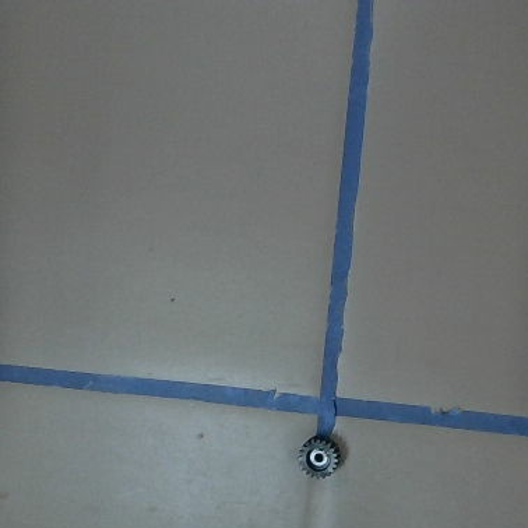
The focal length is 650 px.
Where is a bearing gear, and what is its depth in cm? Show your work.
Pixel: (320, 454)
Opposite edges: (304, 472), (334, 442)
Size in pixels = sqrt((334 - 304)**2 + (472 - 442)**2) = 42 px
Real size ~ 2.3 cm
Distance = focal length * real size / size in pixels = 650 * 2.3 / 42 = 35.6 cm
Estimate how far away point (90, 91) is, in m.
0.371
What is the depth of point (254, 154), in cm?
35.5
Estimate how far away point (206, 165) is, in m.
0.360
